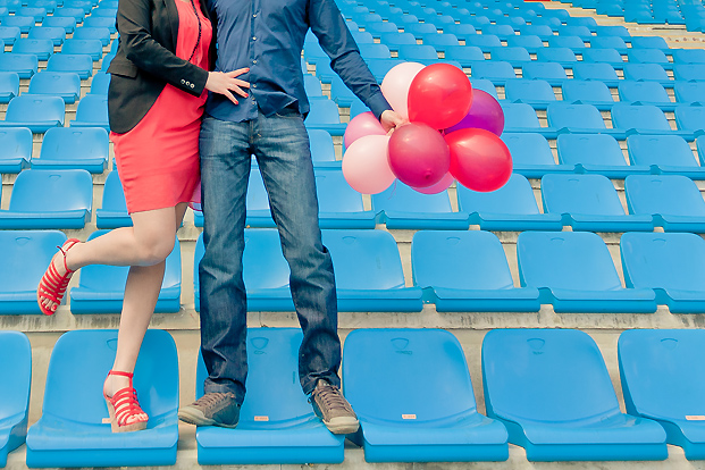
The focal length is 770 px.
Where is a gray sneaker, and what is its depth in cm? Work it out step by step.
Location: (211, 411)
Opposite edges: (178, 413), (238, 409)
Apparent span = √((238 − 178)² + (413 − 409)²) = 60 px
Physical span ≈ 18.4 cm
Depth = focal length × physical span ÷ apparent span = 770 × 18.4 ÷ 60 = 236.1 cm
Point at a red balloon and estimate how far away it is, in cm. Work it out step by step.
Location: (439, 95)
Opposite edges: (414, 120), (463, 72)
Apparent span = √((463 − 414)² + (120 − 72)²) = 69 px
Physical span ≈ 23.4 cm
Depth = focal length × physical span ÷ apparent span = 770 × 23.4 ÷ 69 = 261.1 cm
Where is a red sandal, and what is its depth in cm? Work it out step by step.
Location: (55, 282)
Opposite edges: (43, 312), (70, 238)
Apparent span = √((70 − 43)² + (312 − 238)²) = 79 px
Physical span ≈ 26.9 cm
Depth = focal length × physical span ÷ apparent span = 770 × 26.9 ÷ 79 = 262.2 cm
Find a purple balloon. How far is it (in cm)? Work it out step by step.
Location: (483, 115)
Opposite edges: (445, 129), (501, 107)
Apparent span = √((501 − 445)² + (129 − 107)²) = 60 px
Physical span ≈ 21.7 cm
Depth = focal length × physical span ÷ apparent span = 770 × 21.7 ÷ 60 = 278.5 cm
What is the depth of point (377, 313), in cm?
328.1
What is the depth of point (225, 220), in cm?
243.5
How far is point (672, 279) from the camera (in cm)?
364.7
